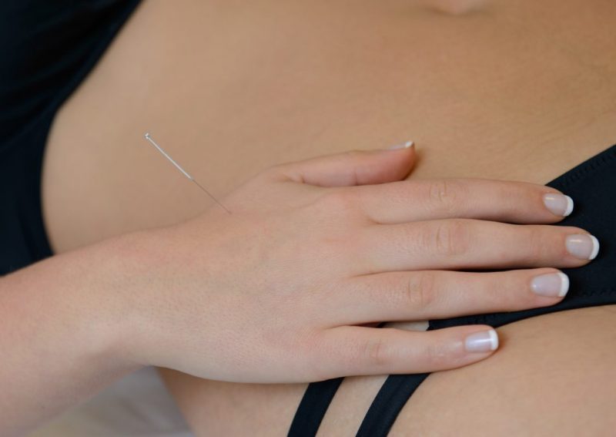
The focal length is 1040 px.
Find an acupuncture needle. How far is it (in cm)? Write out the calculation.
Location: (182, 170)
Endpoints: (145, 135), (229, 213)
Apparent span = √((229 − 145)² + (213 − 135)²) = 115 px
Physical span ≈ 4.5 cm
Distance from the camera = focal length × physical span / apparent span = 1040 × 4.5 / 115 = 40.7 cm
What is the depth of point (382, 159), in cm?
38.4
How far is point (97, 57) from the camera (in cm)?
51.0
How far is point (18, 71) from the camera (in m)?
0.50
